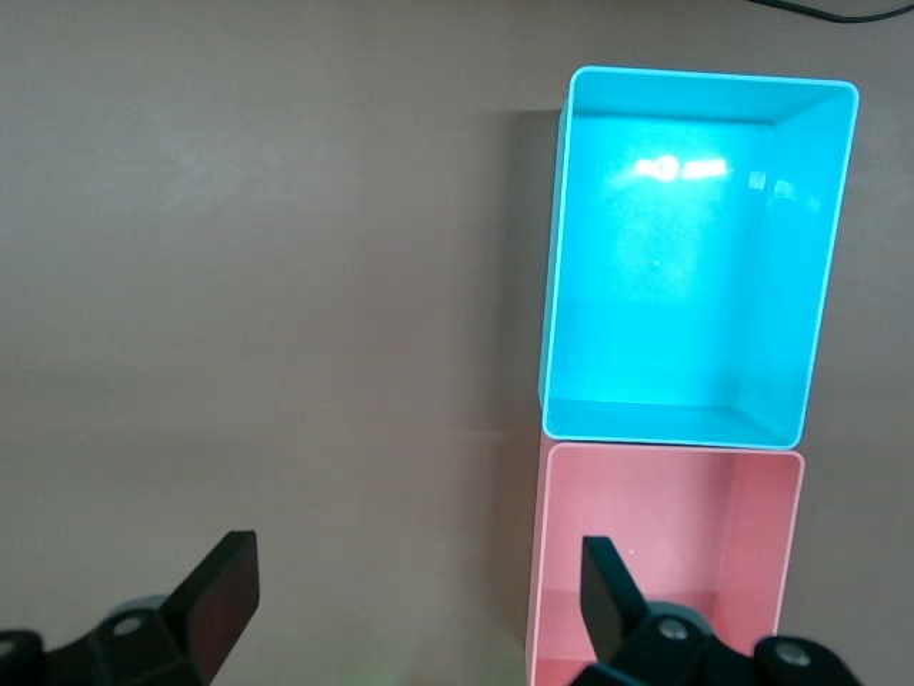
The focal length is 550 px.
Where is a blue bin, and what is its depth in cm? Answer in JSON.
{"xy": [700, 182], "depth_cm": 56.3}
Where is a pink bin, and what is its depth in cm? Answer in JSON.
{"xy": [696, 520], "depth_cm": 62.2}
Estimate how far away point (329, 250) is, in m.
0.574
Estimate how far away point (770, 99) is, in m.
0.490
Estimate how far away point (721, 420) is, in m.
0.566
